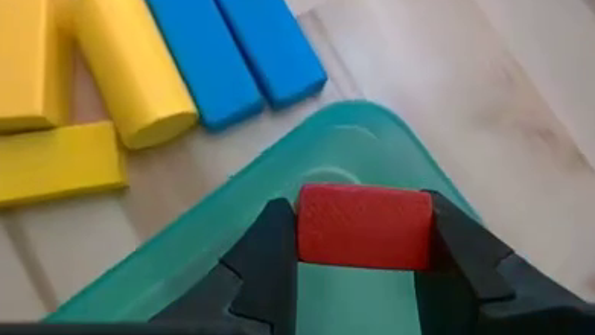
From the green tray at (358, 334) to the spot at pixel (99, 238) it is 10.8 centimetres.
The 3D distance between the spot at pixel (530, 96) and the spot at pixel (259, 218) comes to 16.6 centimetres.
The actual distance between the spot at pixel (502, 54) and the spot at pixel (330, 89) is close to 7.9 centimetres.
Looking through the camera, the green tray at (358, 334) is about 19.6 centimetres away.
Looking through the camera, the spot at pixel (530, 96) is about 21.4 centimetres away.
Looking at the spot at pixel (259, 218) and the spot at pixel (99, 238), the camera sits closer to the spot at pixel (259, 218).
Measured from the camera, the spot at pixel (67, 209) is 19.6 centimetres away.
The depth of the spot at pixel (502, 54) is 21.6 centimetres.
